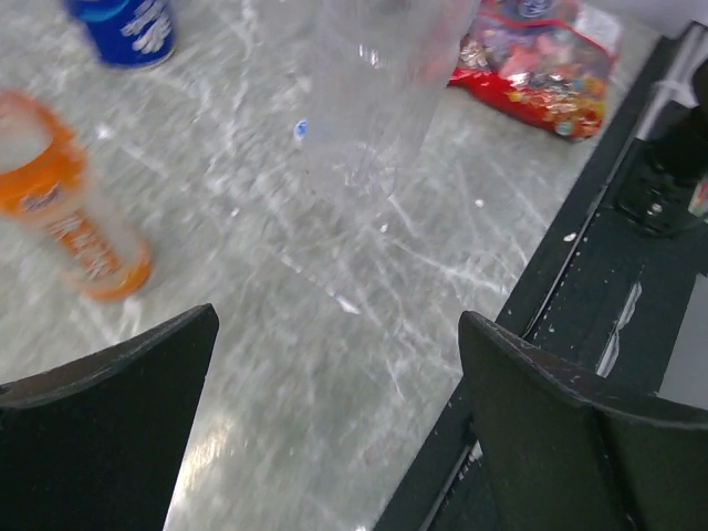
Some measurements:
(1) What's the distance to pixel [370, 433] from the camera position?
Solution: 34.4 cm
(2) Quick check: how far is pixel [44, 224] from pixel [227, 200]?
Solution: 18.9 cm
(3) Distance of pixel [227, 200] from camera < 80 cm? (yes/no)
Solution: Yes
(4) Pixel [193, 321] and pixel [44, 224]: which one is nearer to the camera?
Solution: Pixel [193, 321]
